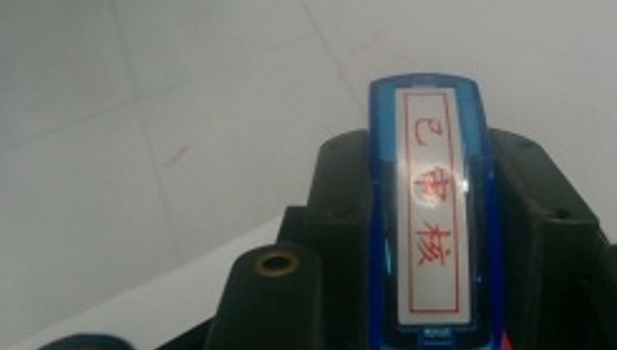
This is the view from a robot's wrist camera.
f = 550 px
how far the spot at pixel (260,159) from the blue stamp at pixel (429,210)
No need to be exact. Approx. 16 centimeters
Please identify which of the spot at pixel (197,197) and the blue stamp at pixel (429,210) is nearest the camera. The blue stamp at pixel (429,210)
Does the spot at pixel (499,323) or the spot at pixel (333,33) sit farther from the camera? The spot at pixel (333,33)
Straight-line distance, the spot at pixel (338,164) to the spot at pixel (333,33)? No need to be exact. Approx. 19 centimeters
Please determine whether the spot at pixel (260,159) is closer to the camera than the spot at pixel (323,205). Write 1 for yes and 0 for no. 0
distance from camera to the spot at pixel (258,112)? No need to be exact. Approx. 25 centimeters
